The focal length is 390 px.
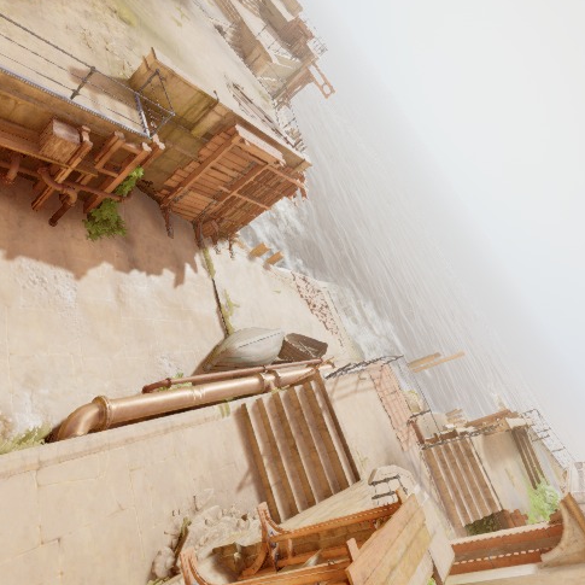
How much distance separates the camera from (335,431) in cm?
1166

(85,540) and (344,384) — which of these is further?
(344,384)

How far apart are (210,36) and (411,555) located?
824 inches

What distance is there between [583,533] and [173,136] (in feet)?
46.5

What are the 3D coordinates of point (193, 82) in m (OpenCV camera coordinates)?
(-2.90, -6.15, 10.66)

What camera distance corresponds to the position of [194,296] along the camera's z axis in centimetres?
1415

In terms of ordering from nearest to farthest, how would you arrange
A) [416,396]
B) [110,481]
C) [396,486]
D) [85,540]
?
1. [85,540]
2. [110,481]
3. [396,486]
4. [416,396]

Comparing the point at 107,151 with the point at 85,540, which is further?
the point at 107,151

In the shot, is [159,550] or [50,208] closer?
[159,550]

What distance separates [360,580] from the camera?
14.2 feet

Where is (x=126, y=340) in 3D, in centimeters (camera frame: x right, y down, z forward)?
(-467, 131, 1082)

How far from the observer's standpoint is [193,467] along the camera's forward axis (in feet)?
28.8

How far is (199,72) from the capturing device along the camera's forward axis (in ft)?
47.5

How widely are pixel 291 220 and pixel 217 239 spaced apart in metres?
18.0

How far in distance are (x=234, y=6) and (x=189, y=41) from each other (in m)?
10.3

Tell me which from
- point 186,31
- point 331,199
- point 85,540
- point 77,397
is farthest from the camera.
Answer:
point 331,199

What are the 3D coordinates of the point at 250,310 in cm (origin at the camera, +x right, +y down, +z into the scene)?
(-194, 75, 1761)

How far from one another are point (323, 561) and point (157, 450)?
3.86m

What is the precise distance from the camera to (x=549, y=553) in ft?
27.6

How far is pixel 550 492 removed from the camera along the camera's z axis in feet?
69.7

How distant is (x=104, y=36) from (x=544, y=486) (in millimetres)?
27563

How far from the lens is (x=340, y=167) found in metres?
63.9

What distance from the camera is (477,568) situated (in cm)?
953
